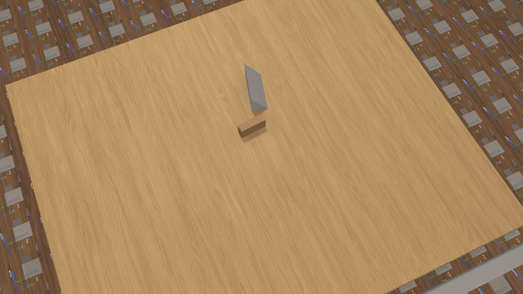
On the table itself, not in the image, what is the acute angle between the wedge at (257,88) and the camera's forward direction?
Around 9 deg
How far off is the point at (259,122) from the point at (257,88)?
Around 103 millimeters
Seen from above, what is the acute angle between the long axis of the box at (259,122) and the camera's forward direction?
Around 61 deg
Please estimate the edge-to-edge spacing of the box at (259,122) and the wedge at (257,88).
Around 30 millimeters
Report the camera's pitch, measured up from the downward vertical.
Around 25 deg
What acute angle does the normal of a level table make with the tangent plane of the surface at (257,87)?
Around 34 deg
